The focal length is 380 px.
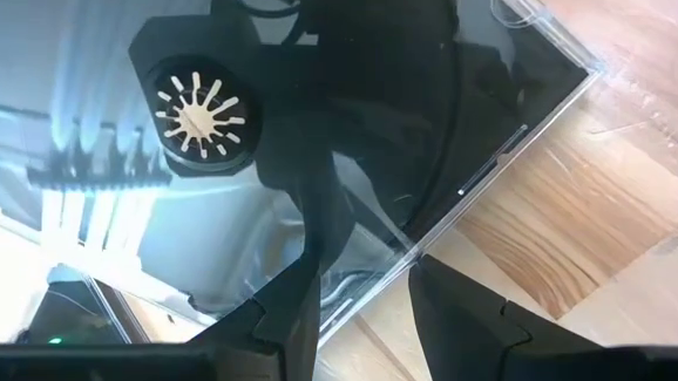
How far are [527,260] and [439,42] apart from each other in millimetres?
63

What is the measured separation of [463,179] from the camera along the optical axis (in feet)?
0.359

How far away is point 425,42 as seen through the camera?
0.101m

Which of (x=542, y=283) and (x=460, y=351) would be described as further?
(x=542, y=283)

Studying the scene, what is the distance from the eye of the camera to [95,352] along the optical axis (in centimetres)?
3.4

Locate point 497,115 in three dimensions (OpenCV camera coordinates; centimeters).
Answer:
(4.3, -2.0, 10.4)

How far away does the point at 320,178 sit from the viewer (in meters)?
0.120

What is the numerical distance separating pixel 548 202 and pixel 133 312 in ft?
0.607

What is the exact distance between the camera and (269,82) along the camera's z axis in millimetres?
117

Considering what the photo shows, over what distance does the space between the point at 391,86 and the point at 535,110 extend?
3.8cm

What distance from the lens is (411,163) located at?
4.38 inches

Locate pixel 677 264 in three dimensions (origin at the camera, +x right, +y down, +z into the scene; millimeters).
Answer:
(80, 17, 91)

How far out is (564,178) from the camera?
101 millimetres

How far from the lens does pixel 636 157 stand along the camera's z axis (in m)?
0.094

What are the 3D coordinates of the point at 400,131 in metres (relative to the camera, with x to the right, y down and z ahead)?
(0.017, -0.017, 0.109)

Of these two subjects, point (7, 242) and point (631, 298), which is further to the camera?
point (7, 242)

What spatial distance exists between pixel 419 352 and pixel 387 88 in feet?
0.264

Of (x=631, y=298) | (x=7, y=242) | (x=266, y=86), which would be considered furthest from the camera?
(x=7, y=242)

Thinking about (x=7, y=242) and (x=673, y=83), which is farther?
(x=7, y=242)

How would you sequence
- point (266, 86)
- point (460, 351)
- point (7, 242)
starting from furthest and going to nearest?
point (7, 242)
point (266, 86)
point (460, 351)

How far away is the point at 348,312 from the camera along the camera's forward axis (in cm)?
12.6

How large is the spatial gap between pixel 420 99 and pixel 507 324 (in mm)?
63

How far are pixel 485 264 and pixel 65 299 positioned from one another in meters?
0.219
